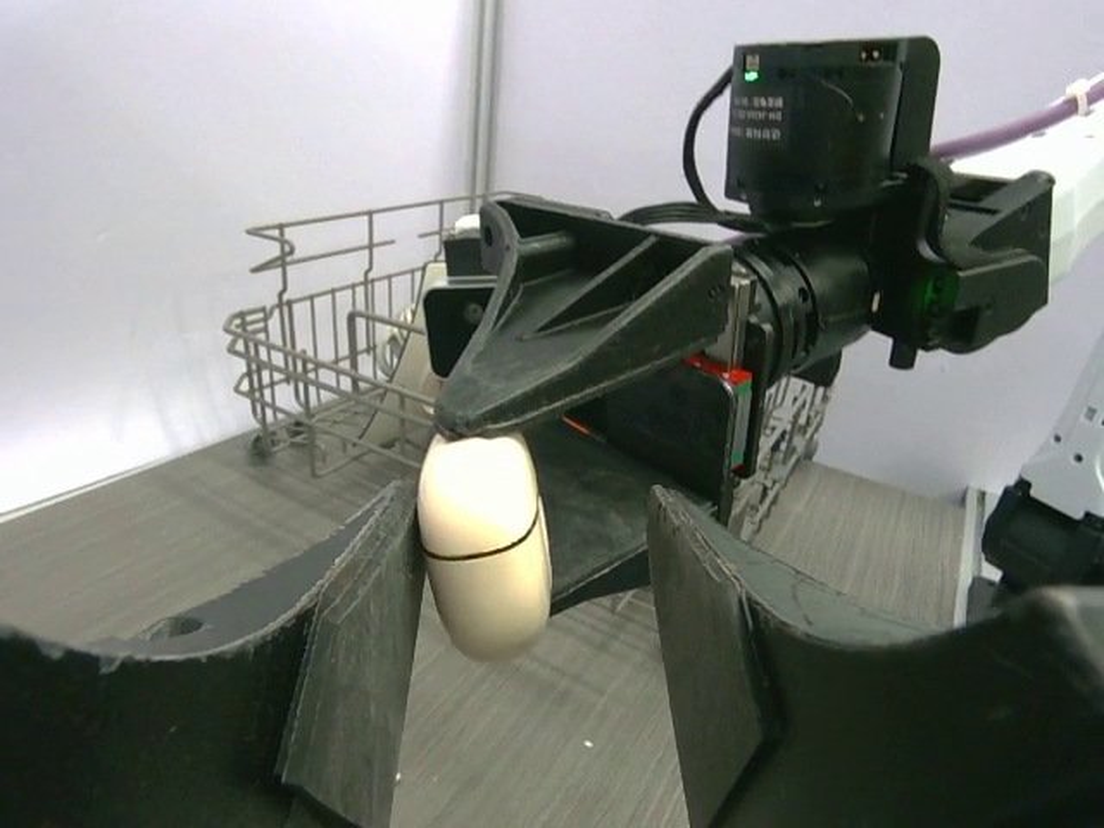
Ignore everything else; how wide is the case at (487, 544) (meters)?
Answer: The case at (487, 544): about 0.024 meters.
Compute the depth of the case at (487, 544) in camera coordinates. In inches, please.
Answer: About 4.8 inches.
